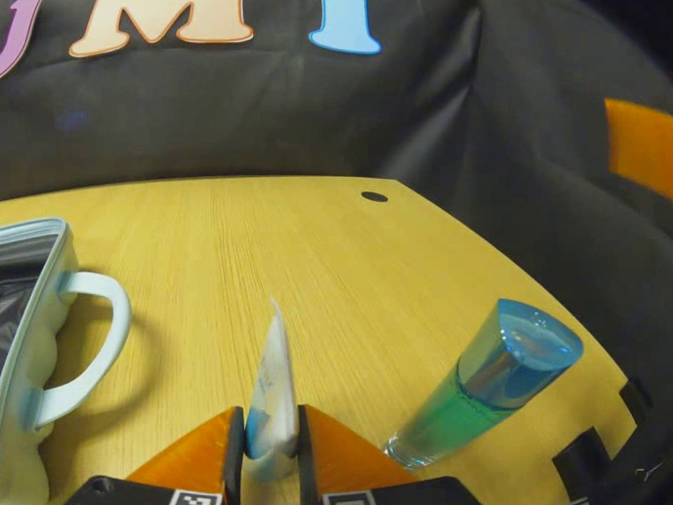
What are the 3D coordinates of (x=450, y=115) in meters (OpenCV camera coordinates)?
(0.299, -0.386, 0.677)

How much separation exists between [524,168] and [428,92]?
1.000ft

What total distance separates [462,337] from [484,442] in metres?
0.123

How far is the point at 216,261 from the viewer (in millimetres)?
313

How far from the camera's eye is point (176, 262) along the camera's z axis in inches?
11.81

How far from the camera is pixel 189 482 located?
0.197 feet

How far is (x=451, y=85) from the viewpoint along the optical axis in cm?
63.6

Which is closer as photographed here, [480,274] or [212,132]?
[480,274]

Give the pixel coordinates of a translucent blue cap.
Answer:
(485,383)

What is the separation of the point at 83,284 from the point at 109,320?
4.9 centimetres

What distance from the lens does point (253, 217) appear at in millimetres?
422

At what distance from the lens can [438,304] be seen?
32.0 centimetres

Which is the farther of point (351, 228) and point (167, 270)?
point (351, 228)

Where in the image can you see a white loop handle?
[115, 325]

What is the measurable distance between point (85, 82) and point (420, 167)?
0.745 meters

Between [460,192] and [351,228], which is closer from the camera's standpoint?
[351,228]

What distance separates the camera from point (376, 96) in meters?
0.590

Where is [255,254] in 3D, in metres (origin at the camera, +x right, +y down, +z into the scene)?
(-0.089, 0.002, 0.337)

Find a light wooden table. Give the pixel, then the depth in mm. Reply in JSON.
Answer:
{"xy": [275, 236], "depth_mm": 379}

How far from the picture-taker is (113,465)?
0.356ft
